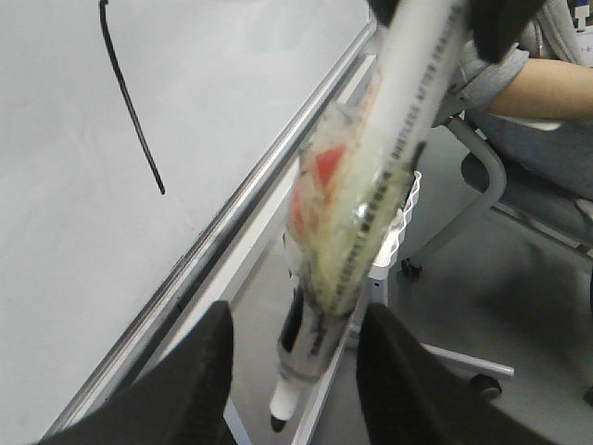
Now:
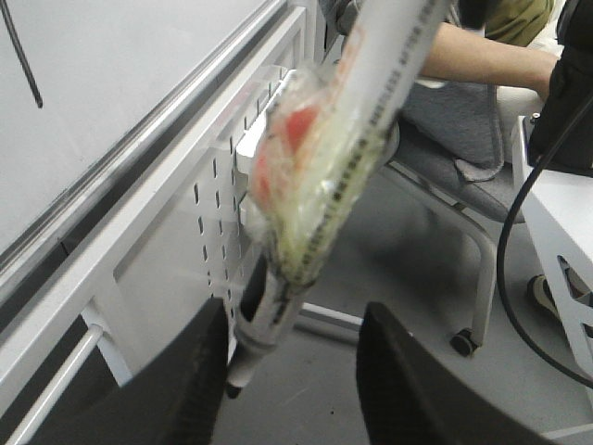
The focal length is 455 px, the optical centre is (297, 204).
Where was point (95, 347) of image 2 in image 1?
hidden
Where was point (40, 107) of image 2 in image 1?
[163, 193]
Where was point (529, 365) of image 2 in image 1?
out of view
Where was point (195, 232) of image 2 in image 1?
[285, 278]
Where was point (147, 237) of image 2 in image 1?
[245, 288]
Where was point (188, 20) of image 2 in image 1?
[271, 96]
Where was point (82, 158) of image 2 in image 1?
[193, 228]
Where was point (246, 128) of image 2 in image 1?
hidden
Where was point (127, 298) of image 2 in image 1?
hidden
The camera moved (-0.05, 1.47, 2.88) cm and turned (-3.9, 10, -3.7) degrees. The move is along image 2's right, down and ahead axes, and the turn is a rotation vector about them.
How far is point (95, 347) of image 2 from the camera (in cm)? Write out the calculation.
Match in image 1: hidden, so can't triangulate
Estimated depth ≈ 31.1 cm
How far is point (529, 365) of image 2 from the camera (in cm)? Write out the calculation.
Match in image 1: out of view, so can't triangulate
Estimated depth ≈ 109.2 cm
